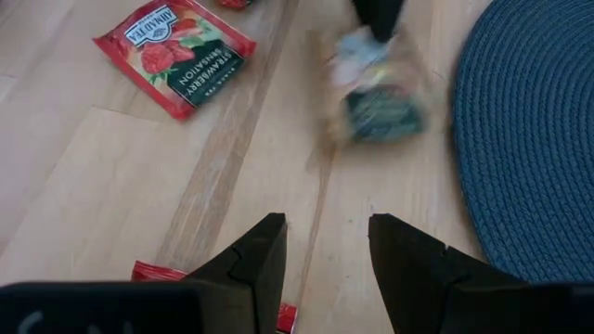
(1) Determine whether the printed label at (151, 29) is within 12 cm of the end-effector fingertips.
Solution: No.
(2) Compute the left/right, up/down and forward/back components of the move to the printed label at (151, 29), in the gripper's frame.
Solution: 10.1 cm left, 7.1 cm up and 10.5 cm forward.
